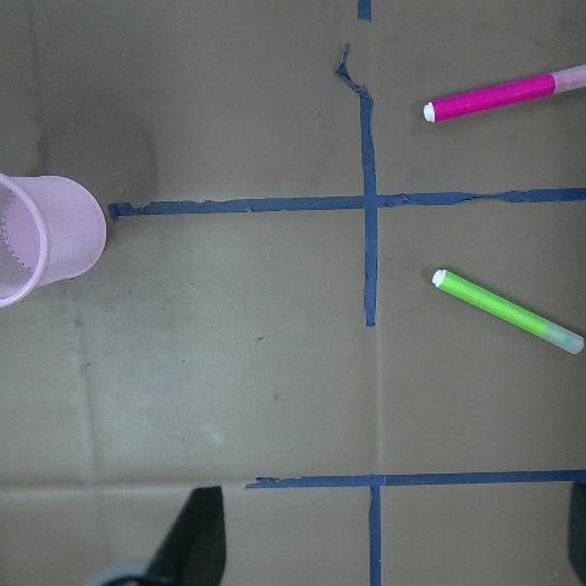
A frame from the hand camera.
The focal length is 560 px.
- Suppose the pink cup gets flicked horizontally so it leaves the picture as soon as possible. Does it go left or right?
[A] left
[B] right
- [A]
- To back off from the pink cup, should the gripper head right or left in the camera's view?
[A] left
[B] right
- [B]
